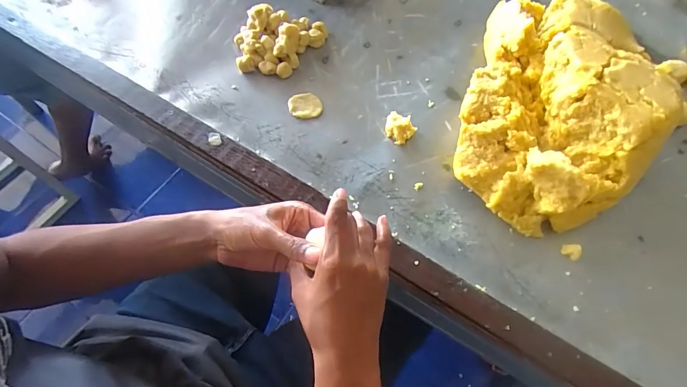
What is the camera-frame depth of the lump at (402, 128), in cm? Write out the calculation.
Edge pixels: (395, 111), (395, 144)
Actual size parallel to the image plane ~ 4.6 cm
Apparent size = 144 - 111 = 33 px
Focal length ~ 390 px
Depth = focal length * actual size / apparent size = 390 * 4.6 / 33 = 54.4 cm
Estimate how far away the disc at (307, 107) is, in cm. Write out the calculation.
Edge pixels: (287, 106), (323, 106)
Actual size parallel to the image plane ~ 5.1 cm
Apparent size = 323 - 287 = 36 px
Depth = focal length * actual size / apparent size = 390 * 5.1 / 36 = 55.2 cm
